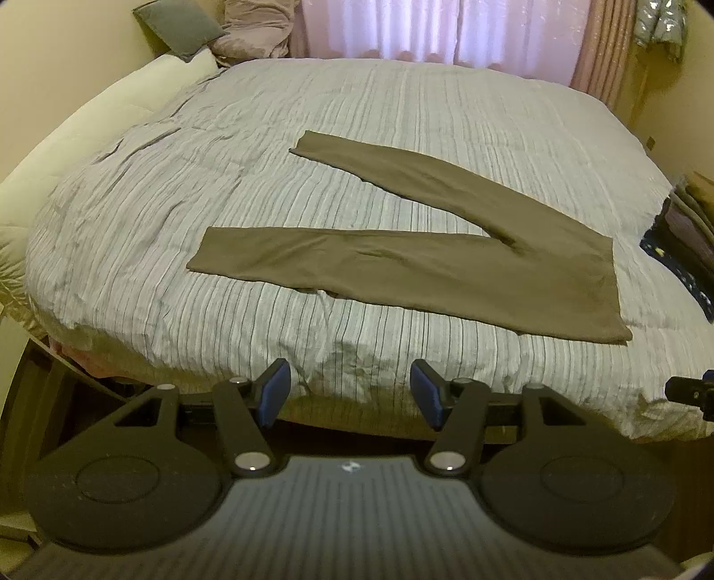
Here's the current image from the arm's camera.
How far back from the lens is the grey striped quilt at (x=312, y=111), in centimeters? Roughly 90.8 centimeters
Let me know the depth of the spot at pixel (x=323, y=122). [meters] Roughly 0.864 meters
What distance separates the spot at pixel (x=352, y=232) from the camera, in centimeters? Roughly 59.3 centimeters
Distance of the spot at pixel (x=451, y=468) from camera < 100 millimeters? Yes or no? Yes
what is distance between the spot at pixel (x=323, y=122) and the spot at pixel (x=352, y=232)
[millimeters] Roughly 466 millimeters
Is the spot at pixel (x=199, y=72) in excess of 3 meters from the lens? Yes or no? No
